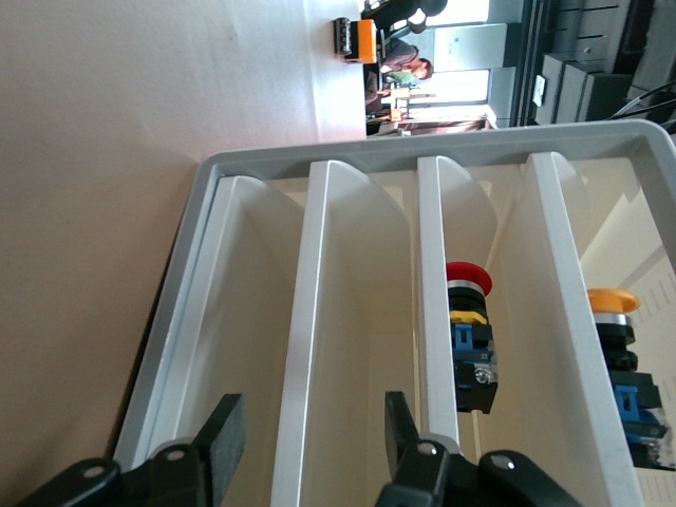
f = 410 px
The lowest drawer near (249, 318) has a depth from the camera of 28.0 cm.
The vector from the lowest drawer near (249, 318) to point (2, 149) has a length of 16.9 cm.
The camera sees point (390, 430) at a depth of 13.5 cm.
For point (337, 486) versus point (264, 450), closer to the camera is point (337, 486).
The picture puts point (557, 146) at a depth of 24.8 cm.
